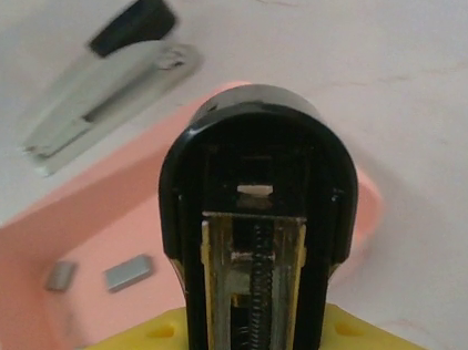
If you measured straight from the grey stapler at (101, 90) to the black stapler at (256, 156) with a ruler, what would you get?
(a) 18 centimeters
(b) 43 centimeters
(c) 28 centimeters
(c) 28 centimeters
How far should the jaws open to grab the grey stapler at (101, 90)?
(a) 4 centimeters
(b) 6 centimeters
(b) 6 centimeters
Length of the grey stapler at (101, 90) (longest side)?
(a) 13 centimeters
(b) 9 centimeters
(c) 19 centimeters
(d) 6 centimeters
(a) 13 centimeters
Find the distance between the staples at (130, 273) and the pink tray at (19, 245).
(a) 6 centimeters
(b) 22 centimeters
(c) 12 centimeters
(a) 6 centimeters
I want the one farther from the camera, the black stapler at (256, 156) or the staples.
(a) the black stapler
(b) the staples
(b) the staples
